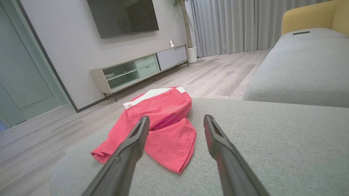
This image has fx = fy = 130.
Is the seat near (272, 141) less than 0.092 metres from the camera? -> No.
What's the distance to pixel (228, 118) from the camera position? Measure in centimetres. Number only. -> 32.7
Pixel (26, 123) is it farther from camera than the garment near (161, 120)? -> Yes.
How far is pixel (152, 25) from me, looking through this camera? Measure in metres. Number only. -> 2.575
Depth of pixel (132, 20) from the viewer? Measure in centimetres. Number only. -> 223.7
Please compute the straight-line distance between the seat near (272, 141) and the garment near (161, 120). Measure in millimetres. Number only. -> 214
